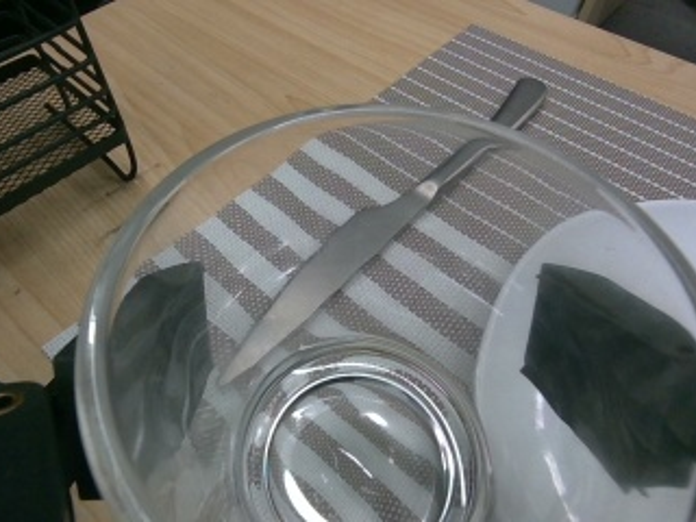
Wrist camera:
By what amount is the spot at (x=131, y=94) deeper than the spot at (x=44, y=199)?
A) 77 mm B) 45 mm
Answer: B)
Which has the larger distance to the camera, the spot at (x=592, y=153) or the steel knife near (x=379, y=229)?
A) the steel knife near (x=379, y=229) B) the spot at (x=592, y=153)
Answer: B)
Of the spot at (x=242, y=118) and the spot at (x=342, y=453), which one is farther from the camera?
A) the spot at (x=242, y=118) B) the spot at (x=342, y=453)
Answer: A)
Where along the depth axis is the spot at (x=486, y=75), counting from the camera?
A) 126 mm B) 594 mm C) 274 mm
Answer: C)
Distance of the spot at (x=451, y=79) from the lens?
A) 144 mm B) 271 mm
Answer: B)
